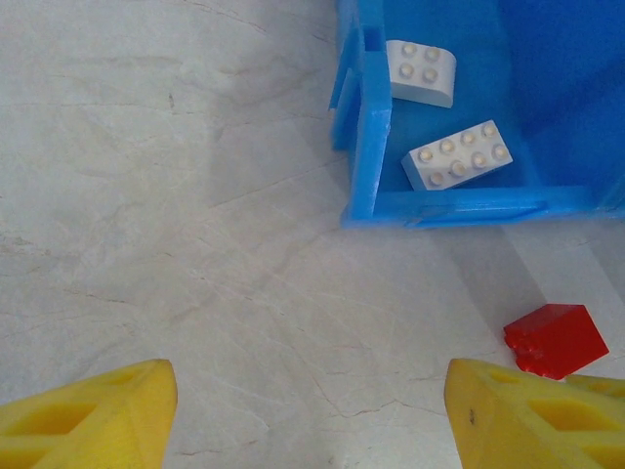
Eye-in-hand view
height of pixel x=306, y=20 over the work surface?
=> 0 millimetres.
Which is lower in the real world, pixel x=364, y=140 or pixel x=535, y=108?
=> Pixel x=535, y=108.
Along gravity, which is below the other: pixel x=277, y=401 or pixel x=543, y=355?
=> Pixel x=277, y=401.
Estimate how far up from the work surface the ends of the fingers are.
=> 158 millimetres.
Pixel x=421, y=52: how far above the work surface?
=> 24 millimetres.
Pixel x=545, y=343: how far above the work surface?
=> 31 millimetres.
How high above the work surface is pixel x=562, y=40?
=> 53 millimetres.
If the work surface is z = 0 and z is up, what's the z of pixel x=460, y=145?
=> 23 millimetres.
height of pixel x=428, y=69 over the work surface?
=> 25 millimetres.
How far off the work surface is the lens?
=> 254 millimetres.
